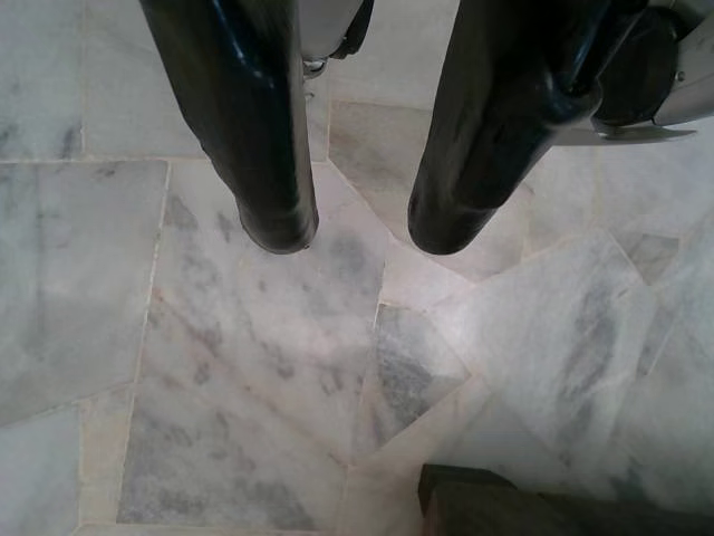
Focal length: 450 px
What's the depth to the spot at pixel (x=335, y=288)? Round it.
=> 27in, roughly.
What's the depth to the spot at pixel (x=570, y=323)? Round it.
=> 28in, roughly.
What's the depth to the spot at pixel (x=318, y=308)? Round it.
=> 27in, roughly.
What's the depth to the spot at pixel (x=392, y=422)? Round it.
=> 27in, roughly.
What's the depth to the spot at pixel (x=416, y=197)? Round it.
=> 4in, roughly.
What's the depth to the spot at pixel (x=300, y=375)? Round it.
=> 27in, roughly.
